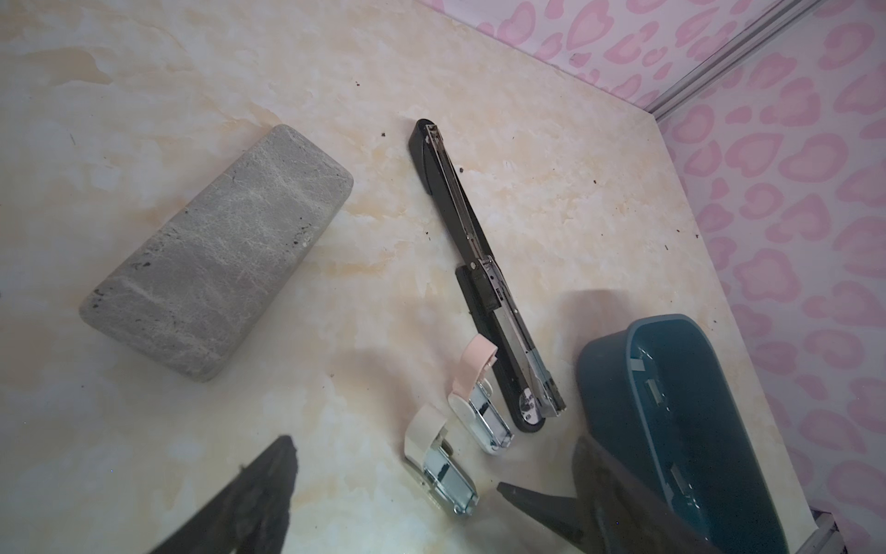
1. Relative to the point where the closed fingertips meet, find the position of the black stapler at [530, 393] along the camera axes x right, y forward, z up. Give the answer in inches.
(3.5, 7.1, -1.8)
